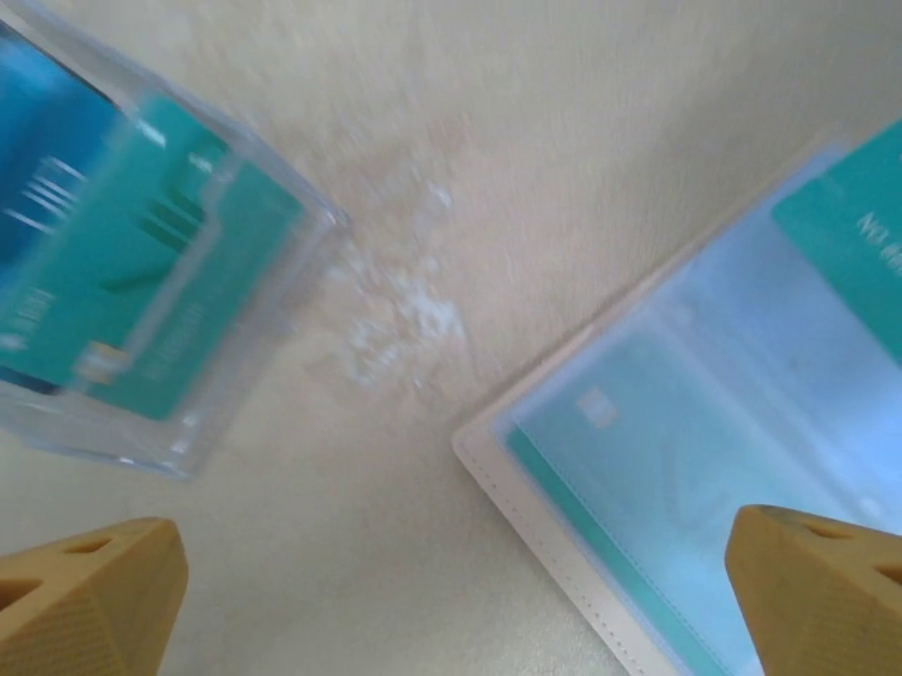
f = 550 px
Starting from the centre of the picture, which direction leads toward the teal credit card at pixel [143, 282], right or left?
left
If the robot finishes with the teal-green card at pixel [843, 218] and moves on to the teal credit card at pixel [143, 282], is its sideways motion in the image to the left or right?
left
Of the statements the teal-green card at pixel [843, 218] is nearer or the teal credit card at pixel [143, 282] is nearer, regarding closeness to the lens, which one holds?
the teal-green card is nearer
